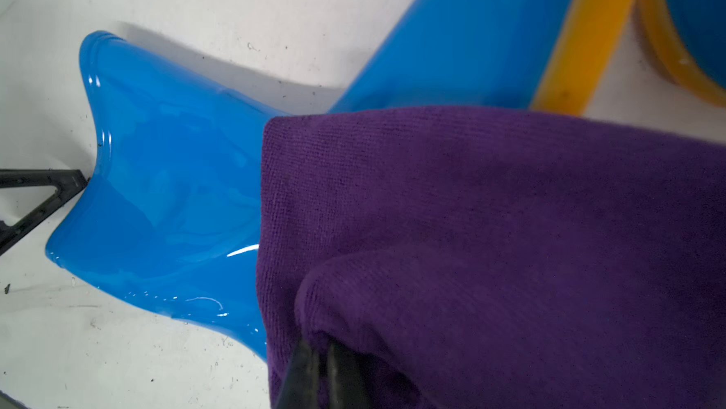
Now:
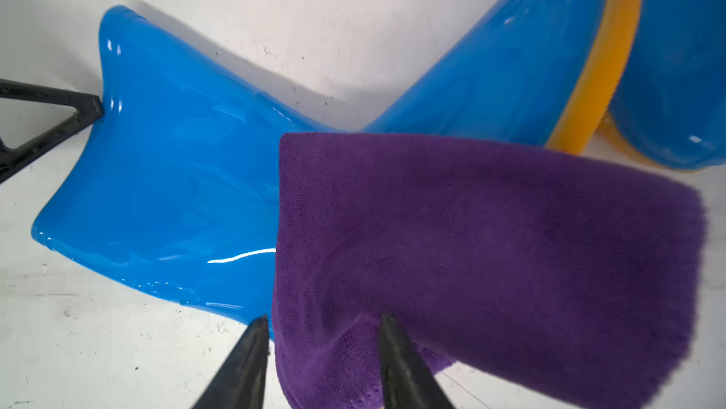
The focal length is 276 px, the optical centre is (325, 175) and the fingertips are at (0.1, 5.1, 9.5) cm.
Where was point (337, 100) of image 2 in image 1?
[326, 88]
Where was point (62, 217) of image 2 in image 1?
[72, 243]
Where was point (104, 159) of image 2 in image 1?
[103, 185]
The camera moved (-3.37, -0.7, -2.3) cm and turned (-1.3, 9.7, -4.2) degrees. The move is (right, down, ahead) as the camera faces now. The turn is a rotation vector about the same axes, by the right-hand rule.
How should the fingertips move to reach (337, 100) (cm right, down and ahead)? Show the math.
Match in image 1: (326, 88)
Lens distortion: small
Without the rotation = (326, 88) rotated by (1.3, -9.7, 4.2) degrees = (286, 79)
Parallax in x = 286 − 337 = -51 px
Pixels from centre = 286 − 325 = -39 px
Depth = (focal length × move right − pixels from centre × move ahead) / parallax = (276 × (-3.37) − (-39) × (-2.3)) / (-51) = (-930.12 − 89.7) / (-51) = -1019.82 / (-51) = 20.0 cm
Right of the camera ≈ 0.9 cm
Down from the camera ≈ -5.1 cm
Offset = (right, down, depth) − fingertips = (0.9, -5.1, 20.0) − (0.1, 5.1, 9.5) = (0.8, -10.2, 10.5) cm
If I closed now, would that point be between the fingertips? no
